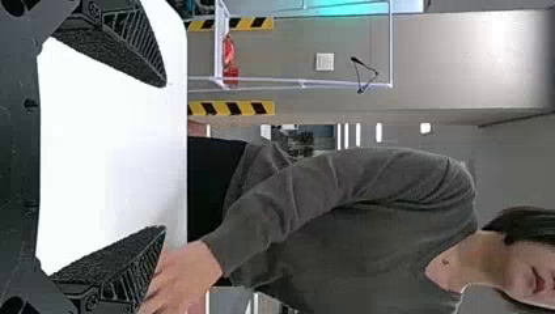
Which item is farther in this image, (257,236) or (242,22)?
(242,22)

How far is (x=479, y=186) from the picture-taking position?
8.894 feet

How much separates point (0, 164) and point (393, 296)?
0.66 metres

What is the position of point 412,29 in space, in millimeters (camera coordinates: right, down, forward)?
(962, -900, 2000)

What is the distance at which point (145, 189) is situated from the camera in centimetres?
39.2

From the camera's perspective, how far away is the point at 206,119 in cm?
249.7

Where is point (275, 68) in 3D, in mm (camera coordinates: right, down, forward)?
(-15, -646, 2100)

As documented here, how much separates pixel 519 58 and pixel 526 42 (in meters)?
0.12

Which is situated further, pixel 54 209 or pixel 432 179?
pixel 432 179

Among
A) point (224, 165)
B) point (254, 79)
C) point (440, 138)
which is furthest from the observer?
point (440, 138)

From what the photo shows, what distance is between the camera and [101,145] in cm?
30.6

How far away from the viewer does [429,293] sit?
59.0 cm

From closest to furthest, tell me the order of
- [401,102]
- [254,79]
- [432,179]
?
1. [432,179]
2. [254,79]
3. [401,102]

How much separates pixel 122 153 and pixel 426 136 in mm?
4228

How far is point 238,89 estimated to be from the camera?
1995 mm

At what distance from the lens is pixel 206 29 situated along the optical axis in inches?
83.56

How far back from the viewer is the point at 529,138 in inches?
83.49

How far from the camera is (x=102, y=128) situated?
307 millimetres

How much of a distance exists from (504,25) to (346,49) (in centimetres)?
107.9

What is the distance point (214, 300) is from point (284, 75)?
2628 millimetres

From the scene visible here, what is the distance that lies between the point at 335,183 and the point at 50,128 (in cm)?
42.3

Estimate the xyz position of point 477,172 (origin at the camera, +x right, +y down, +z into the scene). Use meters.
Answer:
(1.957, 0.159, 2.756)

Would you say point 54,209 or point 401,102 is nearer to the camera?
point 54,209
